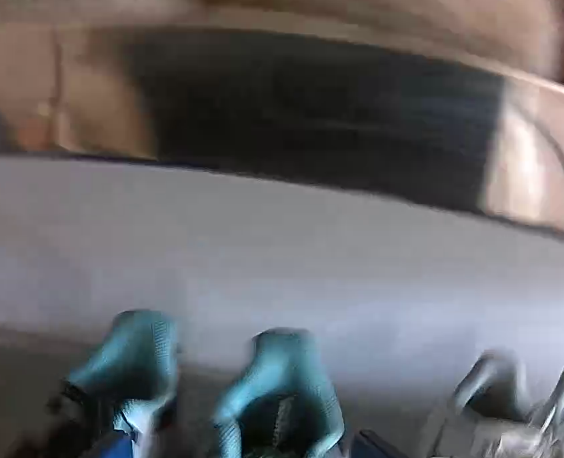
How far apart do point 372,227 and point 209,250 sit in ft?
0.44

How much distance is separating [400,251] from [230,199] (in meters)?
0.14

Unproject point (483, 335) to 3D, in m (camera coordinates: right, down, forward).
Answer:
(0.177, 0.087, 0.399)

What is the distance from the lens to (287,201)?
388 mm

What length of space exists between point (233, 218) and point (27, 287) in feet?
0.71

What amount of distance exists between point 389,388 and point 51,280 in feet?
1.06

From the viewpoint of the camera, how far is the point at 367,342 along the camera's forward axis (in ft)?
1.35

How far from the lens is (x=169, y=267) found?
1.347 feet

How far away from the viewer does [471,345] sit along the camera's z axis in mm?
402

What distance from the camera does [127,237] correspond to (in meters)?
0.41

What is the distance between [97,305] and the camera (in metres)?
0.42

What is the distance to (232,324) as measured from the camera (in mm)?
418

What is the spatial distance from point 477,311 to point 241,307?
0.666ft

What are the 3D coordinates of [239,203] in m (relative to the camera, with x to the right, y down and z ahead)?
(-0.033, -0.020, 0.392)

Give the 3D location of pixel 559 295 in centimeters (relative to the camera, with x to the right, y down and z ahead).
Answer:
(24.4, 4.8, 38.1)

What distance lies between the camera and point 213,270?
408 millimetres

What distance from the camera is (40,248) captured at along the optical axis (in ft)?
1.37

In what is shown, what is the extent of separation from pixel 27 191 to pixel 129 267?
0.393 feet
